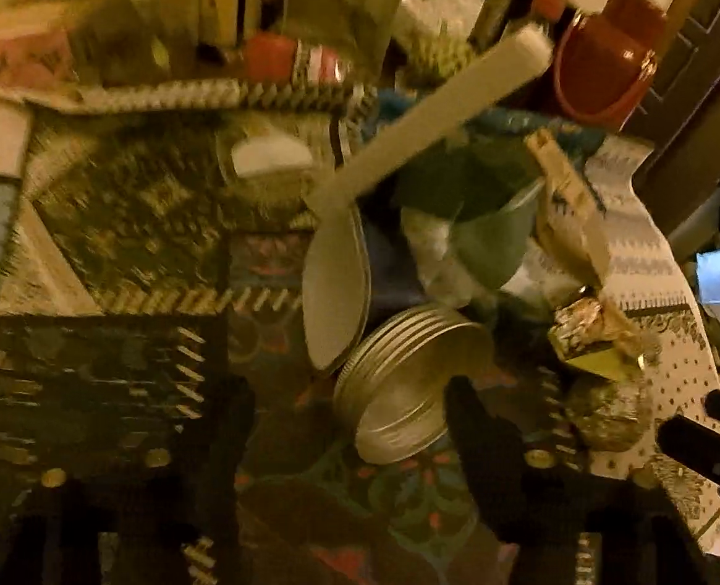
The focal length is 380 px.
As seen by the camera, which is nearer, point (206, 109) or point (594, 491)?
point (594, 491)

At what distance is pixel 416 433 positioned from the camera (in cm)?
16.5

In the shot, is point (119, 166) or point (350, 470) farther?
point (119, 166)

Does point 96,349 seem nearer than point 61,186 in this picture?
Yes

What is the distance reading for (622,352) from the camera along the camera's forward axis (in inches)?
7.33

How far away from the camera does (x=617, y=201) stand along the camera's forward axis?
33.4 cm

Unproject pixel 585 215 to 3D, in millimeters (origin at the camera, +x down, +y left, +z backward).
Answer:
(-54, -160, -232)

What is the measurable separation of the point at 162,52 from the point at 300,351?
0.247 m

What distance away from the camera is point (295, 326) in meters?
0.195

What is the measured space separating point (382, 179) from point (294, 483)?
143mm

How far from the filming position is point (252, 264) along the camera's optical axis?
0.207 m

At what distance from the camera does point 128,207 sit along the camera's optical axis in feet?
0.675

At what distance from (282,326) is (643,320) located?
0.941ft

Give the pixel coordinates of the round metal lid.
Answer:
(409,377)

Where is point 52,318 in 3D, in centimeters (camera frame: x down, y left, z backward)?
(1.5, 17.3, -16.2)

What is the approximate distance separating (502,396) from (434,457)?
5.3cm

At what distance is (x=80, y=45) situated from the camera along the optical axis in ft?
0.529

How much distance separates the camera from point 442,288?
0.149m
